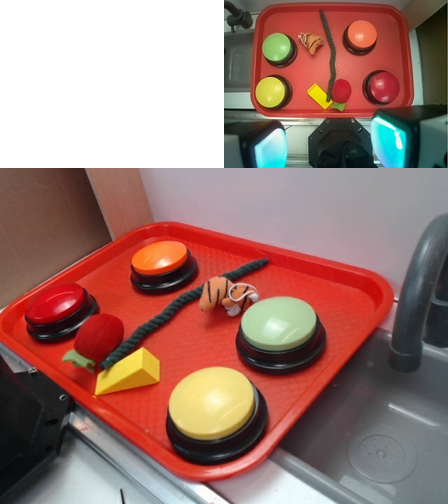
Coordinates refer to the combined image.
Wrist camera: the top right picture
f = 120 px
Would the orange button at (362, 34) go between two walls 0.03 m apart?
No.

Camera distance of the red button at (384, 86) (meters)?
Approximately 0.255 m.

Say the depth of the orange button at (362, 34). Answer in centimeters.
Approximately 26.9 cm.

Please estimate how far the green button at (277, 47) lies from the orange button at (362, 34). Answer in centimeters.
Approximately 20.2 cm.

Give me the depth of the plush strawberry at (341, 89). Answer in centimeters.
Approximately 25.2 cm.

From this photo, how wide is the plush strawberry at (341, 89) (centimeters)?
Approximately 4.0 cm.

